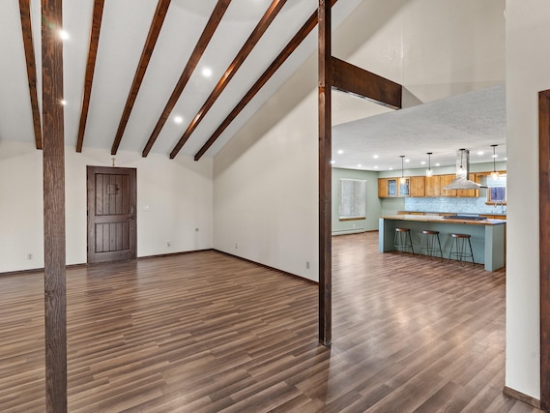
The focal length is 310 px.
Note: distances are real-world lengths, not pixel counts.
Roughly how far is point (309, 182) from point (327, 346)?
2.90m

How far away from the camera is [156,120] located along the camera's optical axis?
243 inches

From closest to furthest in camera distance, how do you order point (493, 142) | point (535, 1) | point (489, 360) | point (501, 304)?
point (535, 1) < point (489, 360) < point (501, 304) < point (493, 142)

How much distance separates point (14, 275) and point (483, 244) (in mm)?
9508

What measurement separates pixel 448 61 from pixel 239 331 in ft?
12.9

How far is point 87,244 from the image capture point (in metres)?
6.87

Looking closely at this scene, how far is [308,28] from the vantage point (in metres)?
4.46

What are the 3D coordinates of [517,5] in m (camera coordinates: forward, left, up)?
(2.14, -1.72, 1.42)

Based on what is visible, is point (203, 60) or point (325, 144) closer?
point (325, 144)

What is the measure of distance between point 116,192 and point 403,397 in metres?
7.04

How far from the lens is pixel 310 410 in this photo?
2081mm

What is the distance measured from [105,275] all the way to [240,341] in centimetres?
405

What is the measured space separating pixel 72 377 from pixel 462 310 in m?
4.24

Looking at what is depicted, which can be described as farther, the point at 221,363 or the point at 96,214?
the point at 96,214

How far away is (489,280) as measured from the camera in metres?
5.15

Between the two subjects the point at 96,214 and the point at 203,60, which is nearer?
the point at 203,60

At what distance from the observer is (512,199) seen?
2.19 metres

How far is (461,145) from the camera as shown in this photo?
21.1ft

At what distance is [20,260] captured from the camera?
617 centimetres

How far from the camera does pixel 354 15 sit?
456cm

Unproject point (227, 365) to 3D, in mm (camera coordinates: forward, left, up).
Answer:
(2661, 411, -1380)

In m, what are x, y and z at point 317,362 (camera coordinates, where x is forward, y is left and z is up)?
(2.69, -0.38, -1.37)

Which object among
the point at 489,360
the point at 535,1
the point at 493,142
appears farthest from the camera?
the point at 493,142
